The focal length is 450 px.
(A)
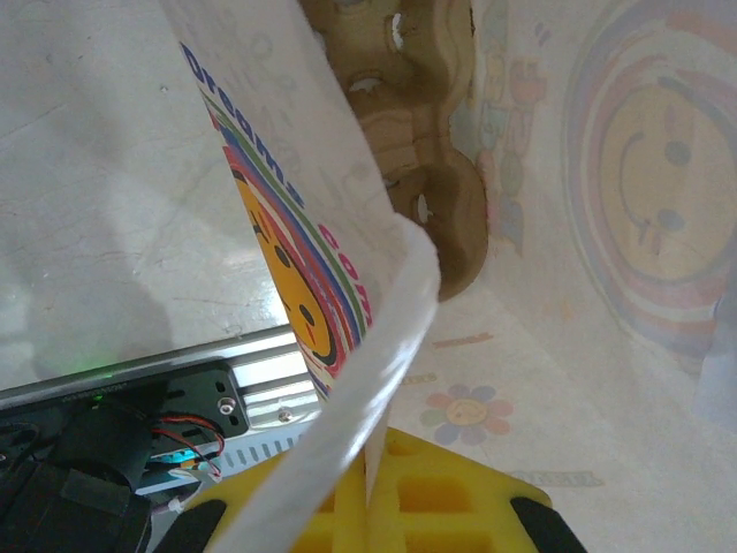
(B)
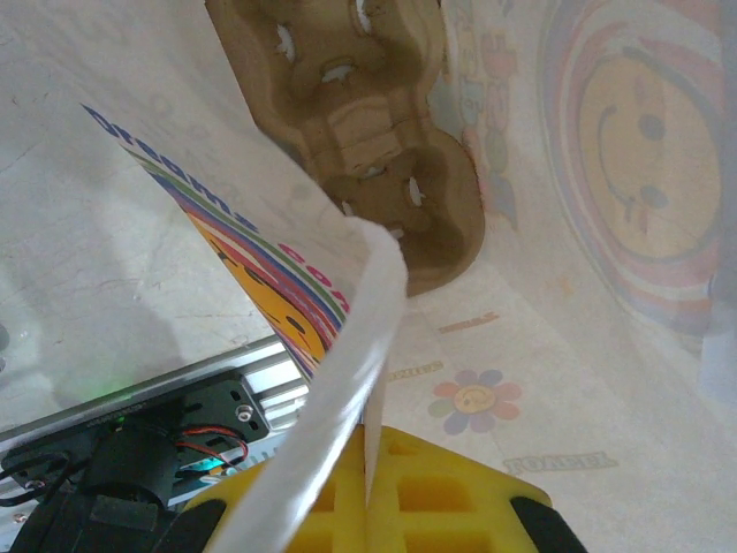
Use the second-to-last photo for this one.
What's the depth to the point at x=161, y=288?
Roughly 317 mm from the viewpoint.
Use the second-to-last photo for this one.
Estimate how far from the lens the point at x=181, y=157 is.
It's roughly 283 mm from the lens.
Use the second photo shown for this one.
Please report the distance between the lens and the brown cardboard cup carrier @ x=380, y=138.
Roughly 258 mm.
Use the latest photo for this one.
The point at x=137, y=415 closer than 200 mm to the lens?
No
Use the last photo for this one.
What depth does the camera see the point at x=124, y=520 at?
Around 261 mm.
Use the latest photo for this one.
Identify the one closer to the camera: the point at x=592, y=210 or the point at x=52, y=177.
Closer: the point at x=592, y=210
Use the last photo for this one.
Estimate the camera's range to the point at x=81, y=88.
The depth is 248 mm.
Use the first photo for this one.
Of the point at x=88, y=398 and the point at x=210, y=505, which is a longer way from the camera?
The farther one is the point at x=88, y=398.
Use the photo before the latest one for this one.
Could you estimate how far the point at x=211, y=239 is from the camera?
Its depth is about 308 mm.
